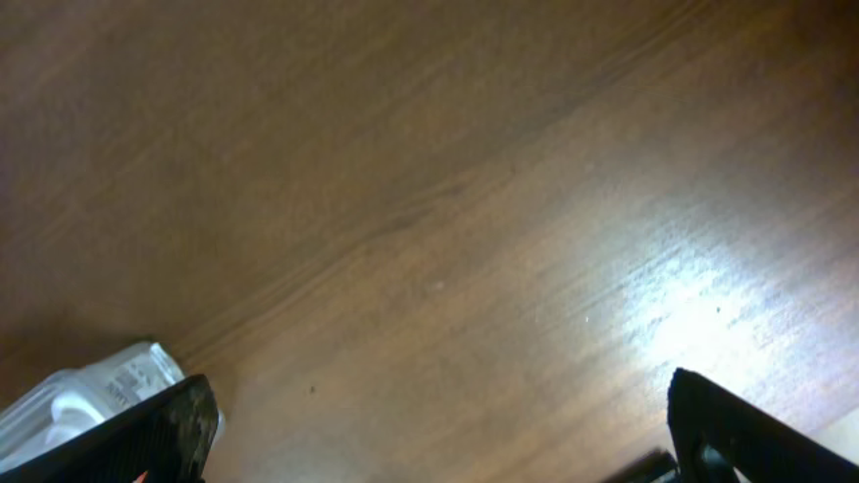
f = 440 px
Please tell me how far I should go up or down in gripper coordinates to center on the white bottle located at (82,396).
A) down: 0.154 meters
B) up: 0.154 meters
A
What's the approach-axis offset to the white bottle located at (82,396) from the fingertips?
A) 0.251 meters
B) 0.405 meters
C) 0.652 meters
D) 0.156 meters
D
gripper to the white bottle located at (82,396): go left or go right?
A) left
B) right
A
